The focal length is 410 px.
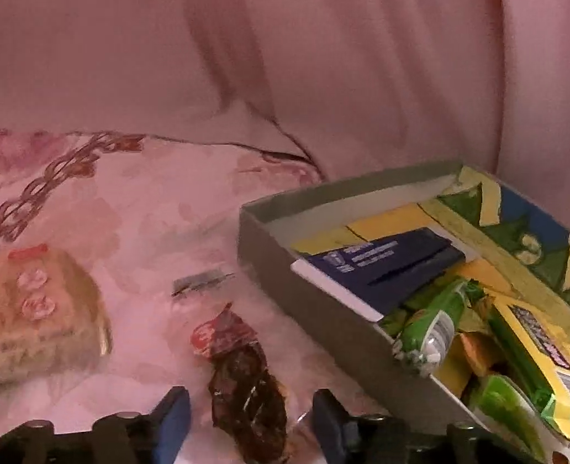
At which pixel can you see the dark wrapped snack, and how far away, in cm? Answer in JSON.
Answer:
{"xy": [246, 401], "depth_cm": 13.0}

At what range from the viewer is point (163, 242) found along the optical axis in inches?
8.68

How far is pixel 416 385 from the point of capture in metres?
0.140

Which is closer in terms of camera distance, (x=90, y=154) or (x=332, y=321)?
(x=332, y=321)

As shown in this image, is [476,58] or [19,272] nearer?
[19,272]

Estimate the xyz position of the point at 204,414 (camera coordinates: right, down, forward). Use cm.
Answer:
(-2.9, 6.6, 13.8)

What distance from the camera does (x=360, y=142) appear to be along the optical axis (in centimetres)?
37.6

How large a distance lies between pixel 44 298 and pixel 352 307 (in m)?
0.130

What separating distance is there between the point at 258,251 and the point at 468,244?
7.01 inches

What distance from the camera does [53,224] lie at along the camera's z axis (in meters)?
0.214

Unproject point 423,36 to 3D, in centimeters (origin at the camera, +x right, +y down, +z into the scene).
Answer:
(12.6, -18.0, 33.2)

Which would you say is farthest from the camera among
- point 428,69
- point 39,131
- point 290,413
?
point 428,69

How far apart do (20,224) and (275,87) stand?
0.250m

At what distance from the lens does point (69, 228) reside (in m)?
0.214

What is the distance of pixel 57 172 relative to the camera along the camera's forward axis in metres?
0.259

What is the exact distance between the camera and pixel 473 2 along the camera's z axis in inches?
11.74

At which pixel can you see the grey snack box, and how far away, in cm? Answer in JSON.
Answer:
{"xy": [331, 305], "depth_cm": 16.9}

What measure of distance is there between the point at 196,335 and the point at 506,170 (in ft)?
1.064

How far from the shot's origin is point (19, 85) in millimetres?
349
